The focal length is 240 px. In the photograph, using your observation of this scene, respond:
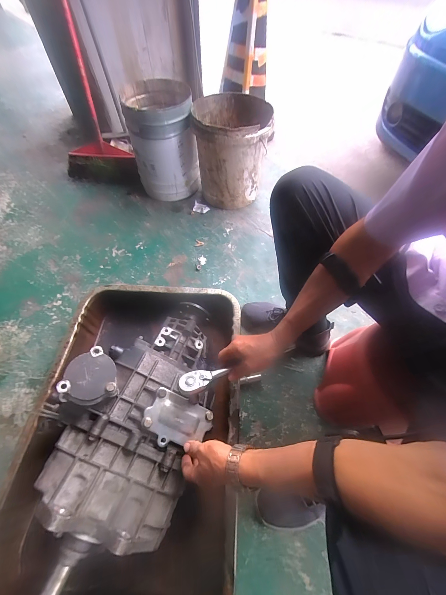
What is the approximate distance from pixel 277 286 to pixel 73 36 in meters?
1.014

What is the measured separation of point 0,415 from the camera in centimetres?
59.5

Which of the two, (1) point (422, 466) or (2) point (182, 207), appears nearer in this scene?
(1) point (422, 466)

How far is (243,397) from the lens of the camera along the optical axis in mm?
626

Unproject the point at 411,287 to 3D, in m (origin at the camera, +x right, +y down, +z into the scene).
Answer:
(0.299, -0.016, 0.383)

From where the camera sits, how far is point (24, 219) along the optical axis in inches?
38.01

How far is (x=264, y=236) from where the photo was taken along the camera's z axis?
957 mm

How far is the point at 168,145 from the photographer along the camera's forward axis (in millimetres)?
873

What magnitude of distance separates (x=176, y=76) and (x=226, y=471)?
1.712 meters

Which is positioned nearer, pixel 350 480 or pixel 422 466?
pixel 422 466

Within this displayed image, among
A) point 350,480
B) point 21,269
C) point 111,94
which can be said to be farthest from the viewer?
point 111,94

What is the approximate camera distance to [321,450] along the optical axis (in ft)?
0.913

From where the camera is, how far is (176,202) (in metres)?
1.034

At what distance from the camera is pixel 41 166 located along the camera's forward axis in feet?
3.698

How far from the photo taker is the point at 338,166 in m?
1.352

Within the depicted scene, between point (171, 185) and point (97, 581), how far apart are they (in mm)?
1130

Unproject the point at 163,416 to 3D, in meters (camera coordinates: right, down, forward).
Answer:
(-0.110, 0.221, 0.447)

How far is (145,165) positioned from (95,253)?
0.389 meters

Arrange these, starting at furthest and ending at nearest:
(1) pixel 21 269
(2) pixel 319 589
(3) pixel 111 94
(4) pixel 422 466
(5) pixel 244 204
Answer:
(3) pixel 111 94, (5) pixel 244 204, (1) pixel 21 269, (2) pixel 319 589, (4) pixel 422 466

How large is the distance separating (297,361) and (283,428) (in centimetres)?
17.4

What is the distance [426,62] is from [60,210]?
1.654 meters

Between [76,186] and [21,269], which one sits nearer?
[21,269]

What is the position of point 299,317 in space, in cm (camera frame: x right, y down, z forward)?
(13.1, 3.4, 41.0)
